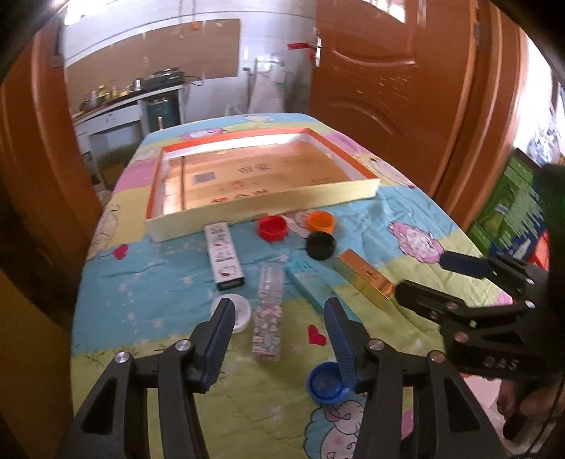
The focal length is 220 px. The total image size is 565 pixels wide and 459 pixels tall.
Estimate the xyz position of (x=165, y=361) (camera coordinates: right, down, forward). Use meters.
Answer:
(-0.043, 0.042, 0.064)

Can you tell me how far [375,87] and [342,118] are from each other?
25.5 cm

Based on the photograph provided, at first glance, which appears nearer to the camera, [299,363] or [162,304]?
[299,363]

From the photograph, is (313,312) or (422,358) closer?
(422,358)

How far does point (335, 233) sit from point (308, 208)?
4.9cm

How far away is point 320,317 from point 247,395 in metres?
0.09

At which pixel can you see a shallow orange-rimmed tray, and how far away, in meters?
(261, 208), 0.236 meters

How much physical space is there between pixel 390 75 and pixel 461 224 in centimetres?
54.7

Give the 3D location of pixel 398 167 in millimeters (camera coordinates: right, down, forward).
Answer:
(410, -277, 636)

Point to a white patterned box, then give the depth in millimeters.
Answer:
(224, 252), 196 millimeters

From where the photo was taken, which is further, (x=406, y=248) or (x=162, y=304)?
(x=406, y=248)

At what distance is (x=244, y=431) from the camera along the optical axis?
4.08 inches

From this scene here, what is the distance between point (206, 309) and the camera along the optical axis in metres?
0.17

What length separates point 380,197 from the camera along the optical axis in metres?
0.29

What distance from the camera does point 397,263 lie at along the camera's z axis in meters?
0.21

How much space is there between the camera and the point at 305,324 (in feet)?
0.54

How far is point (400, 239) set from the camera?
23.7cm

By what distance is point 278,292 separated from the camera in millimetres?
163

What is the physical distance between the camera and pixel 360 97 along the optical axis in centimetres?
67.3
